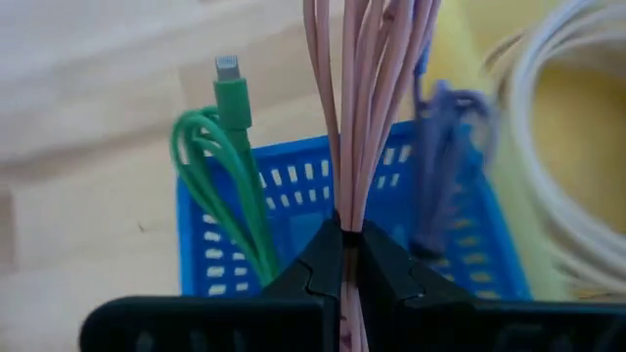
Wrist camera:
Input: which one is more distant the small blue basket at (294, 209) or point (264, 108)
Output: Point (264, 108).
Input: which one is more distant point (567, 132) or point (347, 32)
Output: Point (567, 132).
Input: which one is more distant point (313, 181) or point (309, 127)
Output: Point (309, 127).
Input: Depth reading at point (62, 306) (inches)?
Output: 6.3 inches.
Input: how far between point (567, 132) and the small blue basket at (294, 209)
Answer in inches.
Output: 6.3 inches.
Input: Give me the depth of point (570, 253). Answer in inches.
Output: 5.5 inches.
